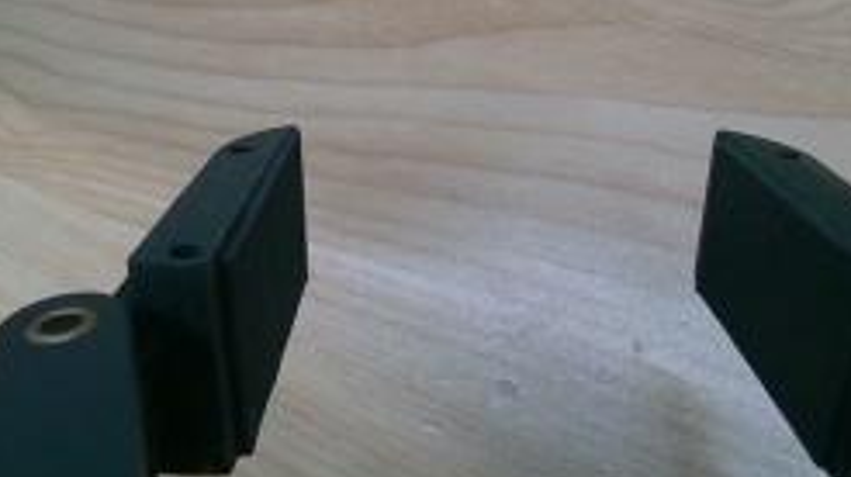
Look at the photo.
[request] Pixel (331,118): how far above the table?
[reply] It's 0.000 m up.
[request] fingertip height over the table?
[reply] I'd estimate 0.027 m.
